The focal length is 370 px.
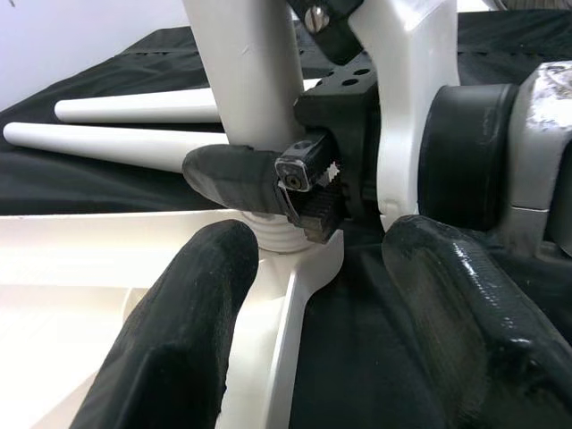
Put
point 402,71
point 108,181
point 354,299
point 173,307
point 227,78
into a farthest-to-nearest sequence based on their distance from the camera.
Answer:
point 108,181
point 354,299
point 227,78
point 402,71
point 173,307

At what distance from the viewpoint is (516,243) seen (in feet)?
0.336

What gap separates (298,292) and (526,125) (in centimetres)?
11.3

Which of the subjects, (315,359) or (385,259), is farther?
(315,359)

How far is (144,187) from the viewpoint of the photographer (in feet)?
0.933

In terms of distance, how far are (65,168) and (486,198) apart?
346 millimetres

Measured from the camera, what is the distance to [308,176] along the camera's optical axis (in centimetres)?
11.1

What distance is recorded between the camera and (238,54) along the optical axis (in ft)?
0.419

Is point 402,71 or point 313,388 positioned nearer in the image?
point 402,71

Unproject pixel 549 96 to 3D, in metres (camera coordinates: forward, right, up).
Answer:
(0.089, 0.064, 0.029)

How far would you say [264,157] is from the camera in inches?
5.29

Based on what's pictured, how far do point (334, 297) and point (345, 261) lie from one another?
0.078 ft

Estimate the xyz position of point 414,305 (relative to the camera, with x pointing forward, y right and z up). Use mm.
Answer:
(81, 28, -21)

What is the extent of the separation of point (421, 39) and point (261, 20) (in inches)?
2.22

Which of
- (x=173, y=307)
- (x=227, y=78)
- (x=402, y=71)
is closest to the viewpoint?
(x=173, y=307)

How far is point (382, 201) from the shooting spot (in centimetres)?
11.0

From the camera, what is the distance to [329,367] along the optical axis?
0.522 feet

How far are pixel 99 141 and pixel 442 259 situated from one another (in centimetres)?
30.6

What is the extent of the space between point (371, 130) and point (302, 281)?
88 millimetres

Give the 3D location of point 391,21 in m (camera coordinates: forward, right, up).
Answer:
(0.088, 0.025, 0.047)

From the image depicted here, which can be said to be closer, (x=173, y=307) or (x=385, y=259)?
(x=173, y=307)

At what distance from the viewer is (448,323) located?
6.6 centimetres

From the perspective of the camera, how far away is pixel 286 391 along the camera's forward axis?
0.144 meters
